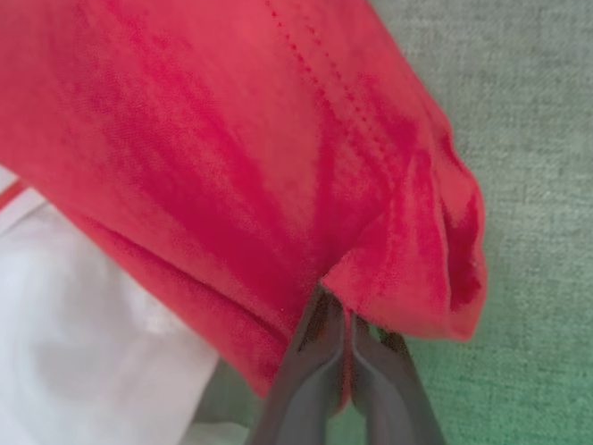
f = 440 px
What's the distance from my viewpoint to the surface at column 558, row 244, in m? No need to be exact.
0.09
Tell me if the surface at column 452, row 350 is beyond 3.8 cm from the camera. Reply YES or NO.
YES
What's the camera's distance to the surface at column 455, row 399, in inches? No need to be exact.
4
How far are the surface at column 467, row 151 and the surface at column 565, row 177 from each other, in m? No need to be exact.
0.02
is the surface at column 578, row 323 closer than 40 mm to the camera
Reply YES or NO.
NO
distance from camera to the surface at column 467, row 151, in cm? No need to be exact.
9
